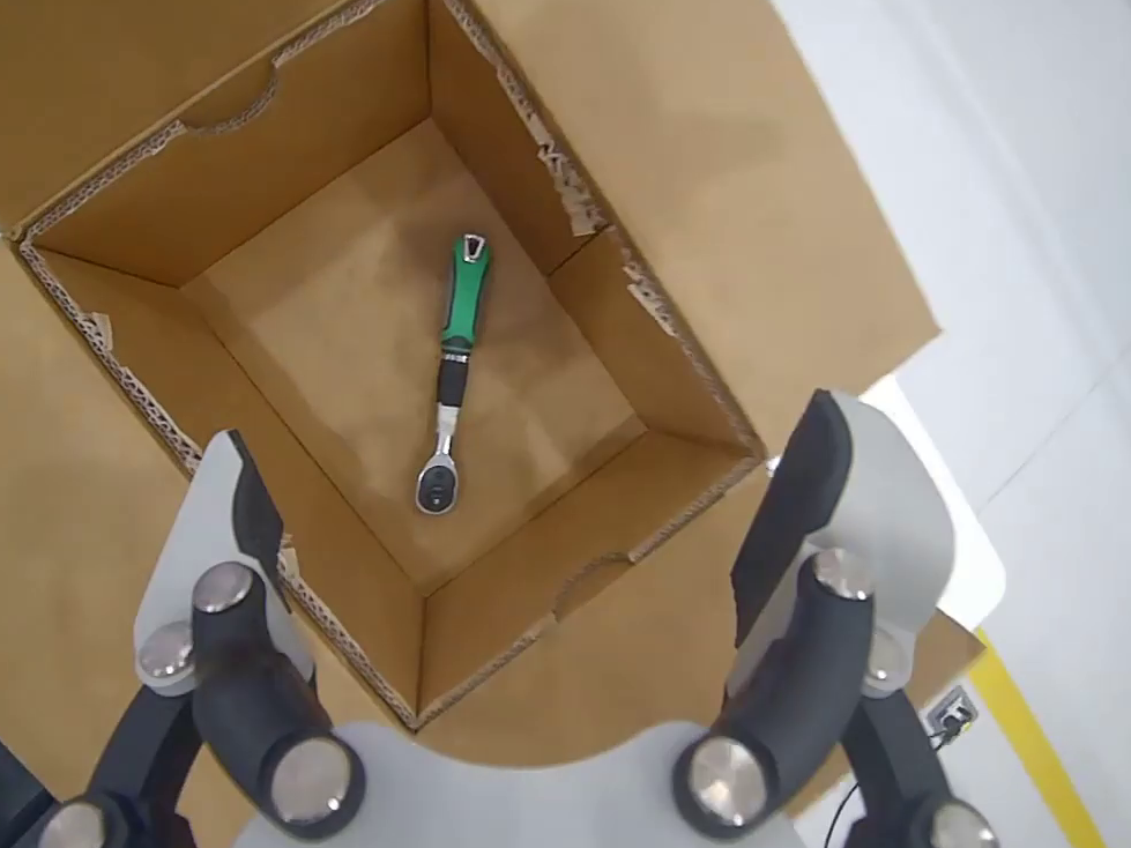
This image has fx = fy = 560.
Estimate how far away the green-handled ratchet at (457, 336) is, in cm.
40.2
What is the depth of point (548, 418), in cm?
43.5
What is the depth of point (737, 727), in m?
0.06
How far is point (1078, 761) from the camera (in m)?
1.35
